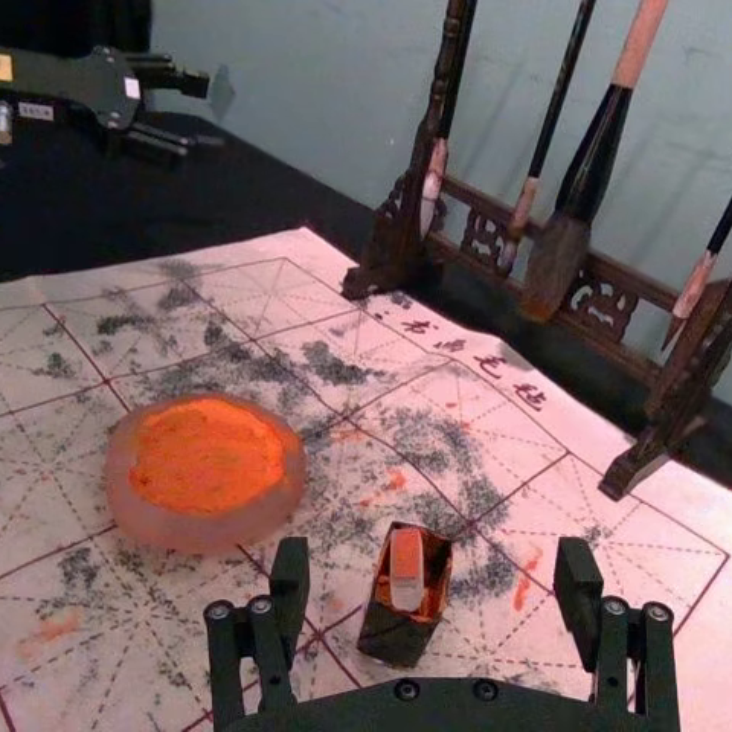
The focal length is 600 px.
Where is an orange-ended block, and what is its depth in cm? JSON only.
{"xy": [407, 557], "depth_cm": 19.4}
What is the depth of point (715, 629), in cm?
27.5
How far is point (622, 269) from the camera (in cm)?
35.3
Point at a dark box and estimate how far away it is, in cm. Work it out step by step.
Position in the image: (398, 641)
Endpoints: (389, 664), (427, 529)
Size in the image = √((427 − 389)² + (664 − 529)²) = 140 px
Real size ≈ 5.4 cm
Depth = focal length × real size ÷ size in the image = 600 × 5.4 ÷ 140 = 23.1 cm
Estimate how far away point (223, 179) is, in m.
0.656
